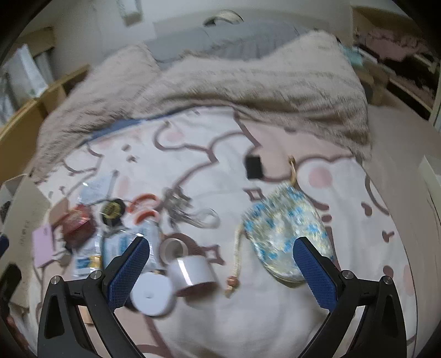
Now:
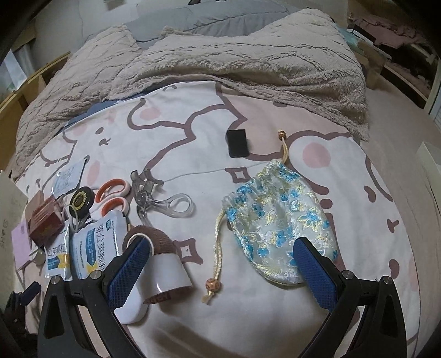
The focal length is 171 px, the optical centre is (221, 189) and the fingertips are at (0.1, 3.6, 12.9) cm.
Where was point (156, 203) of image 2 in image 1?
[186, 215]
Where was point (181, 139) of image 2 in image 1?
[205, 162]
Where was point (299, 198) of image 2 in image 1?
[303, 214]
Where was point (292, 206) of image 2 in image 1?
[297, 220]
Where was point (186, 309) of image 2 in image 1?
[209, 301]
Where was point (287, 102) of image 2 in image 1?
[296, 128]
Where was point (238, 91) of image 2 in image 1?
[253, 118]
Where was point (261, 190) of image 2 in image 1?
[272, 207]
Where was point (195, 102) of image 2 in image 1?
[216, 128]
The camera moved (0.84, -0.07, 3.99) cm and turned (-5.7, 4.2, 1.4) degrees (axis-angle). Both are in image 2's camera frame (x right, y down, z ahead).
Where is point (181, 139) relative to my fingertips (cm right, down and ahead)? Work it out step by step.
Match in image 1: (205, 162)
Lens distortion: too large to triangulate
Depth ~ 22.8 cm
Right of the camera ~ -5.6 cm
Down from the camera ~ -7.1 cm
Offset = (right, down, depth) - fingertips = (-5.6, -7.1, 22.8) - (0.1, 3.6, 12.9) = (-5.7, -10.7, 9.9) cm
Is that point where the fingertips would close? no
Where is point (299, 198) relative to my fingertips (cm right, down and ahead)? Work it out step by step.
Match in image 1: (303, 214)
Lens distortion: too large to triangulate
Depth ~ 15.0 cm
Right of the camera ~ 7.3 cm
Down from the camera ~ 0.9 cm
Offset = (right, down, depth) - fingertips = (7.3, 0.9, 15.0) - (0.1, 3.6, 12.9) = (7.2, -2.7, 2.1) cm
Is that point where the fingertips would close? no
